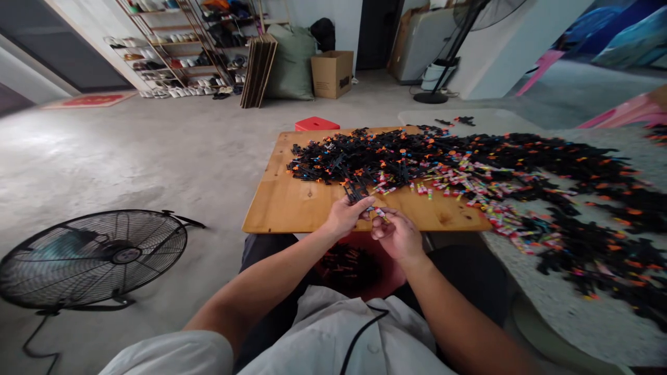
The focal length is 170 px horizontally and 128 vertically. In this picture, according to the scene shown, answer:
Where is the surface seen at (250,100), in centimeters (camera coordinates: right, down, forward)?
(-109.3, -171.6, 238.9)

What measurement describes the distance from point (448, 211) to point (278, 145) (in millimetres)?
729

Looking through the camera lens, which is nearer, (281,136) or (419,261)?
(419,261)

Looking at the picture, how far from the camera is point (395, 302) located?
0.398 meters

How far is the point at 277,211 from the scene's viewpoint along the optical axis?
512 millimetres

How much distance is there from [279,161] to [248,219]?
329mm

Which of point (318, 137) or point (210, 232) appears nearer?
point (318, 137)

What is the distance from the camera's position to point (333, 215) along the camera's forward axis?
1.155 feet

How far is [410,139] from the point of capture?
591 millimetres

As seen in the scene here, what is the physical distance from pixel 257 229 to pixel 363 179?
382 millimetres

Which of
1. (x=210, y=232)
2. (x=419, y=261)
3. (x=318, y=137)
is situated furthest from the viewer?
(x=210, y=232)

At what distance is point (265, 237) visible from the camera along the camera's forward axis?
46.8 centimetres

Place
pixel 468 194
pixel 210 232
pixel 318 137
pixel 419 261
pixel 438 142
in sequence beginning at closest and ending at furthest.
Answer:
pixel 419 261, pixel 468 194, pixel 438 142, pixel 318 137, pixel 210 232

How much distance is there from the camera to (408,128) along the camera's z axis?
79.6 centimetres

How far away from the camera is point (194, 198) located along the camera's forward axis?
1.262 metres

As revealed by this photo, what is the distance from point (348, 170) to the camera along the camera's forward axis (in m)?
0.561

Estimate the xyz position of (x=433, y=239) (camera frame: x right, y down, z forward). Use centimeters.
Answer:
(51.4, 31.7, 78.9)

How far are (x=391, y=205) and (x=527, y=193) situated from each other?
46.8cm

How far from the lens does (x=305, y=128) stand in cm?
118.4

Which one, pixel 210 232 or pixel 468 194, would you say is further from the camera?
pixel 210 232

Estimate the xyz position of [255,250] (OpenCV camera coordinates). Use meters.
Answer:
(-0.194, 0.222, 0.452)

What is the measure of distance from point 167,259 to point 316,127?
4.574 ft

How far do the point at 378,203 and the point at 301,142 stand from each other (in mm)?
493
